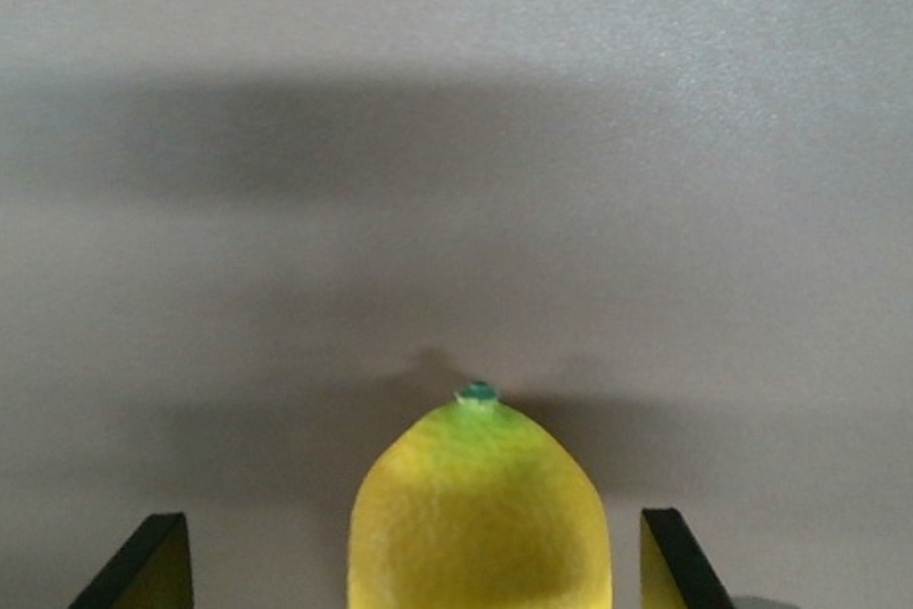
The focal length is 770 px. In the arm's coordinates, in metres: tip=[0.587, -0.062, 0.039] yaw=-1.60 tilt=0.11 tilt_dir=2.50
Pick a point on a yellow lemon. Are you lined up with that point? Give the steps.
Yellow lemon: at (477, 530)
Spot straight below the gripper: (417, 520)
Offset right in the image ≈ 0.014 m
Offset up in the image ≈ 0.008 m
Image right, in the arm's axes = (cos(yaw), sin(yaw)) = (cos(-1.60), sin(-1.60)) = (-0.029, -1.000)
Image up, in the arm's axes = (-sin(yaw), cos(yaw)) = (1.000, -0.029)
Move = offset right × image right + offset up × image up = 0.014 × (-0.029, -1.000) + 0.008 × (1.000, -0.029) = (0.008, -0.014) m
Goal = tip + move = (0.587, -0.062) + (0.008, -0.014) = (0.595, -0.076) m
Length of the move = √(0.008² + (-0.014)²) = 0.016 m
Lined up (within 0.02 m)? 0.016 < 0.02, so yes
